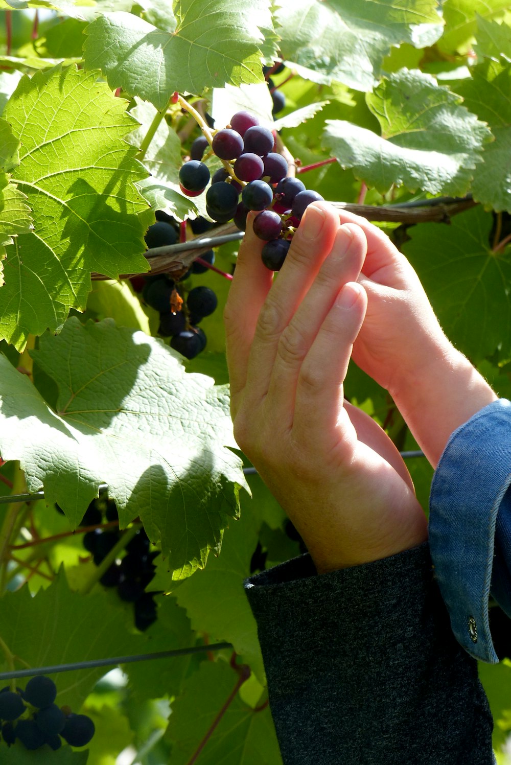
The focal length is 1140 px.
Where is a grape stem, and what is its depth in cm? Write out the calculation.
Location: (206, 134)
Edge pixels: (180, 93), (241, 185)
Size in pixels = √((241 − 180)² + (185 − 93)²) = 110 px
Physical size ≈ 5.8 cm
Distance from the camera = focal length × physical size ÷ size in pixels = 1140 × 5.8 ÷ 110 = 60.1 cm
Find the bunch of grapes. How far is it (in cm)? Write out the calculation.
Location: (249, 184)
Edge pixels: (214, 134), (289, 246)
Size in pixels = √((289 − 214)² + (246 − 134)²) = 135 px
Physical size ≈ 6.8 cm
Distance from the camera = focal length × physical size ÷ size in pixels = 1140 × 6.8 ÷ 135 = 57.4 cm
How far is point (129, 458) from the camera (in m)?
0.589
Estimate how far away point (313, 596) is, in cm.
55.8
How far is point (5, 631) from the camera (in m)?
0.706
